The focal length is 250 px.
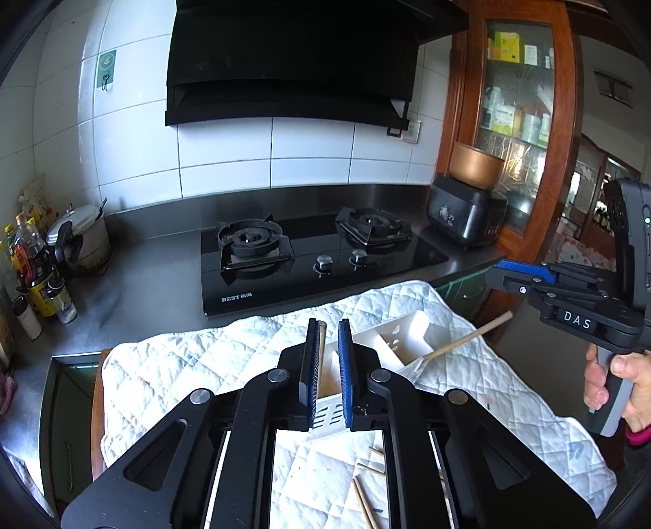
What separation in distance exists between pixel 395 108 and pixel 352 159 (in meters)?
0.289

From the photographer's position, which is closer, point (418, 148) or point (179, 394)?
point (179, 394)

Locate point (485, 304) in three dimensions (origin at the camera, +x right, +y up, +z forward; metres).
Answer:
(0.756, -0.201, 1.034)

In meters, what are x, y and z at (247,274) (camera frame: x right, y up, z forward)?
(-0.205, -0.027, 0.618)

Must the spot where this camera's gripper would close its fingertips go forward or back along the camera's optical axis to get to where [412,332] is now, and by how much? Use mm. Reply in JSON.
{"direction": "forward", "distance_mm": 199}

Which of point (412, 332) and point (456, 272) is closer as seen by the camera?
point (412, 332)

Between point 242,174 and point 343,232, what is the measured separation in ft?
1.367

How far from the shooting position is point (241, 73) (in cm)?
54.7

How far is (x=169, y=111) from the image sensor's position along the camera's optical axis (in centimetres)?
53.1

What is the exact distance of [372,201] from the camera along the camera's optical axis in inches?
42.77

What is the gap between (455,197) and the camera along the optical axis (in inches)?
32.65

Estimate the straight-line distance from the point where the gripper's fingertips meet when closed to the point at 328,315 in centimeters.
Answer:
36.4

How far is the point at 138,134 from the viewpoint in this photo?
0.562 m

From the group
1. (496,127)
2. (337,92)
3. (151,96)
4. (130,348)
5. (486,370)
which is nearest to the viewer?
(130,348)

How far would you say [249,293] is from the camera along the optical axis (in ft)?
1.838

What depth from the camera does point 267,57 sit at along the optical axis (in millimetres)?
548

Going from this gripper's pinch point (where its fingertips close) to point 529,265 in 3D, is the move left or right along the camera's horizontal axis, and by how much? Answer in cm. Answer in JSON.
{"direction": "right", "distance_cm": 18.3}

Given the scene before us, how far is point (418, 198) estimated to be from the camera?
1192 millimetres

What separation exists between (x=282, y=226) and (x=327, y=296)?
1.254 ft

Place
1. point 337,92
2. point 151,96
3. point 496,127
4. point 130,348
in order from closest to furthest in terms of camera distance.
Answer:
point 130,348 < point 151,96 < point 337,92 < point 496,127

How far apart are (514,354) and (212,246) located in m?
1.930

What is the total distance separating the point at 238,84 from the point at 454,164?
0.823 m

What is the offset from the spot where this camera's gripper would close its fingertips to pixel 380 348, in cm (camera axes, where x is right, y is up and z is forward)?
(6.4, -7.0, 16.2)

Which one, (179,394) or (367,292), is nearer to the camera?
(179,394)

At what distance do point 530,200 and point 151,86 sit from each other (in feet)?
4.924

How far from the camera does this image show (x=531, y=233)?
2.570 feet

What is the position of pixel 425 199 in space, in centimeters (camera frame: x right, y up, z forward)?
(50.8, 33.4, 121.9)
